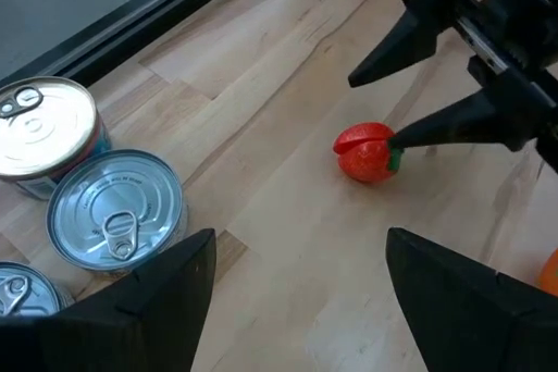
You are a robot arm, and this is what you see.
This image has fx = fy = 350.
Question: which way to nudge the arm for the small red fruit at (366, 153), left or right
(a) right (b) left
Answer: a

Question: What's the approach distance from the fingertips to the small red fruit at (366, 153)?
(a) 23.1 cm (b) 6.1 cm (c) 14.8 cm (d) 9.5 cm
Answer: c

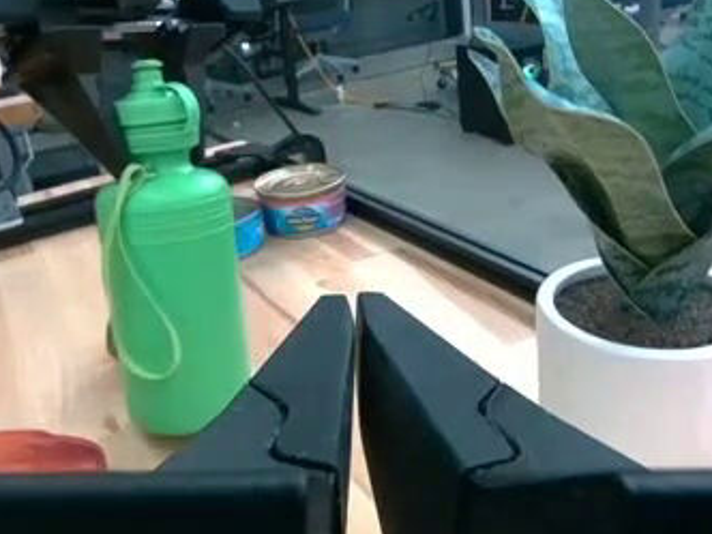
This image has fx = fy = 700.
Question: which way to nudge the arm for the bottle at (170, 273), left or right
(a) left (b) right
Answer: a

Question: What's the approach distance from the fingertips to the bottle at (170, 273)?
(a) 21.9 cm (b) 44.6 cm
Answer: a

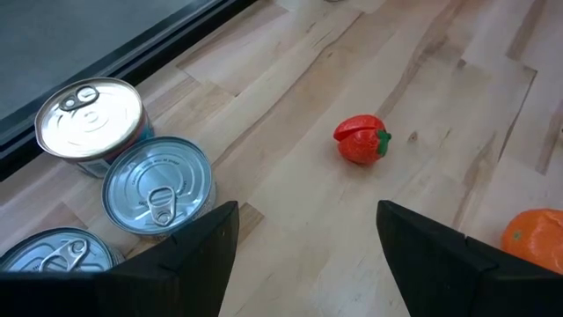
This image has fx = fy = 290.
Question: which way to nudge the arm for the small red fruit at (361, 140), left or right
(a) right (b) left
Answer: a

Question: What's the approach distance from the fingertips to the small red fruit at (361, 140)?
(a) 22.0 cm (b) 14.8 cm
Answer: b

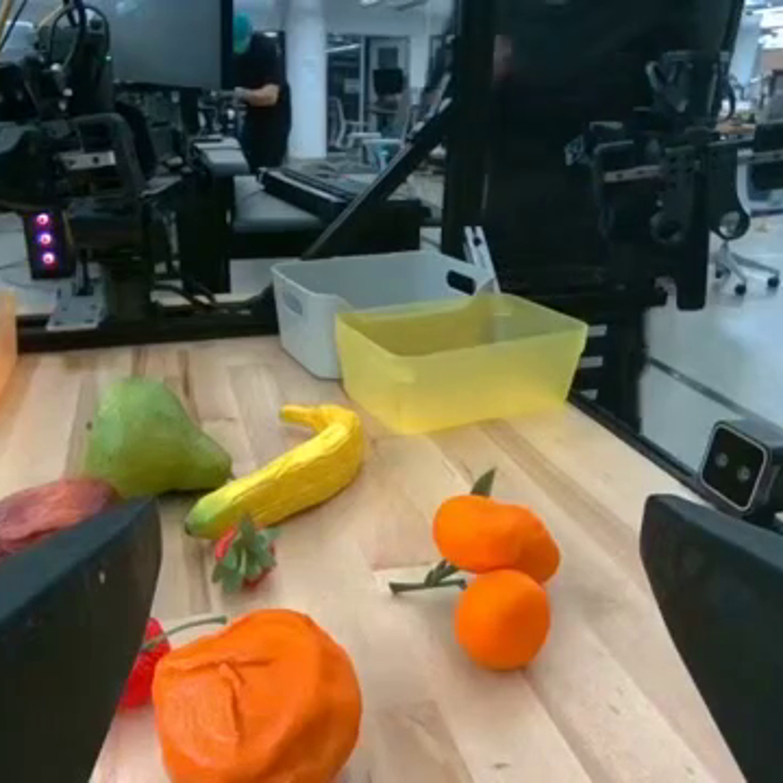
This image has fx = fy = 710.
Question: which way to nudge the arm for the pepper at (262, 694), left or right
(a) left (b) right
Answer: a

Question: What's the approach distance from the fingertips to the pepper at (262, 694)?
(a) 13.8 cm (b) 8.8 cm (c) 5.5 cm
Answer: b

